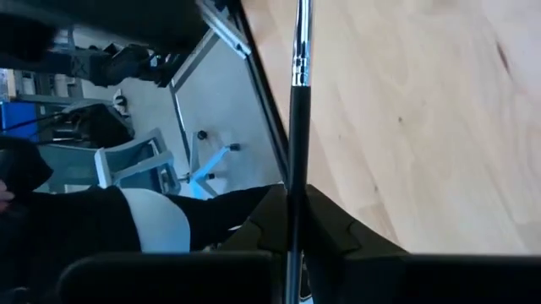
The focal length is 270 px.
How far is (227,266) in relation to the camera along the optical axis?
0.113ft

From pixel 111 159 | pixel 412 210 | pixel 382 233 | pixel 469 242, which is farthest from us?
pixel 111 159

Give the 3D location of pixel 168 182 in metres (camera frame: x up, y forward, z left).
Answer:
(-0.177, 1.489, 0.545)

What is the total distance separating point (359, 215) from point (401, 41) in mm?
184

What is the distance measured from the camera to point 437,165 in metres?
0.247

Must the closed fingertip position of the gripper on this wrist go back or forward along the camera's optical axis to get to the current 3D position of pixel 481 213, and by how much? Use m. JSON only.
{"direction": "forward", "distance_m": 0.116}

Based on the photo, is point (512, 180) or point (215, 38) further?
point (215, 38)

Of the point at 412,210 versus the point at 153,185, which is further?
the point at 153,185

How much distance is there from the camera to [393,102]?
0.272 m

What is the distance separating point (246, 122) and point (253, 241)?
5.425 feet

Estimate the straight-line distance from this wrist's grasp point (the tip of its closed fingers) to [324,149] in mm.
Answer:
232

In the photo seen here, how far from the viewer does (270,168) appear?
156.9 centimetres

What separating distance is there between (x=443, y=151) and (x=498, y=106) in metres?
0.052

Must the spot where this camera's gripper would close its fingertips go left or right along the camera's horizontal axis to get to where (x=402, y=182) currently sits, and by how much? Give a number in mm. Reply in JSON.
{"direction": "right", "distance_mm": 121}

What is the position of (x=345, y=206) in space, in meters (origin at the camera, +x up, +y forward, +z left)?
(-0.065, 0.316, -0.088)

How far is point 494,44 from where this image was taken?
214 mm

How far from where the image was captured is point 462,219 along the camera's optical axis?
0.771ft

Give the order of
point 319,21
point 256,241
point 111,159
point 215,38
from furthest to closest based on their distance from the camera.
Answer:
1. point 215,38
2. point 111,159
3. point 319,21
4. point 256,241

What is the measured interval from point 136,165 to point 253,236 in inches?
56.98

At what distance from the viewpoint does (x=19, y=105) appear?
2.369m

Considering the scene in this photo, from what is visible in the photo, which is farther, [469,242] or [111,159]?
[111,159]

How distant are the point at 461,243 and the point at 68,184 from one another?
1494mm

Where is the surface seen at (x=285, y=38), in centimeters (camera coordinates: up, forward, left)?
(15.0, 36.8, -2.2)

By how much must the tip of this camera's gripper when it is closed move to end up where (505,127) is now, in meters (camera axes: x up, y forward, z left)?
(0.037, 0.103, -0.174)

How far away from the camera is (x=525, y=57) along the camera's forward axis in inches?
7.96

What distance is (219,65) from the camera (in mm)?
1865

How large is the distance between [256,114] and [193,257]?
63.23 inches
